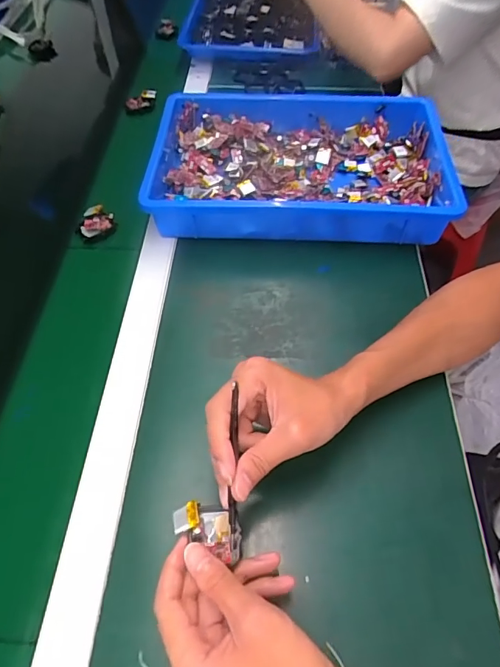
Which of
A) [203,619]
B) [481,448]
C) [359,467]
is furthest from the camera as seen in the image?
[481,448]

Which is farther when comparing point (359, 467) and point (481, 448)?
point (481, 448)

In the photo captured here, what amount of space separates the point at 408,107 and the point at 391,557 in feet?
1.882

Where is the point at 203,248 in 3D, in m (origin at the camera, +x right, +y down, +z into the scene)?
(-0.058, -0.105, 0.566)

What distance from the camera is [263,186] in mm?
590

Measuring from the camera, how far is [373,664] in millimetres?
328

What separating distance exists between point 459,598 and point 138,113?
77.3cm

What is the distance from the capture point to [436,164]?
2.022 feet

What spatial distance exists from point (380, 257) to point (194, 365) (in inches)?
10.51

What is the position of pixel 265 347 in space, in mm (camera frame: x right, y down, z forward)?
(17, 14, 479)

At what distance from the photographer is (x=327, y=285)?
1.748 feet

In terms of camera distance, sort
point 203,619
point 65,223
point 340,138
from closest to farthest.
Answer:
1. point 203,619
2. point 340,138
3. point 65,223

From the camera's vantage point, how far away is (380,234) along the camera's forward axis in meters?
0.553

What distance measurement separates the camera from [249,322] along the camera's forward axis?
49.9 cm

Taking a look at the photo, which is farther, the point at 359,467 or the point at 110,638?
the point at 359,467

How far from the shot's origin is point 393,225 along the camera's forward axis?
0.534m

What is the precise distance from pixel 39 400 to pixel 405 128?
59.2cm

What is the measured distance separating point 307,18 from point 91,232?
0.588 meters

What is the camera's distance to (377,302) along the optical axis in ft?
1.739

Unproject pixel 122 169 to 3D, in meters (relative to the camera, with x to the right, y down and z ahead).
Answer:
(-0.221, -0.284, 0.796)

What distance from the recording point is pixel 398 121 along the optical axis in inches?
25.48

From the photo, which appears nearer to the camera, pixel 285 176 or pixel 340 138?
pixel 285 176

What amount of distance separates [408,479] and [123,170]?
0.674 meters
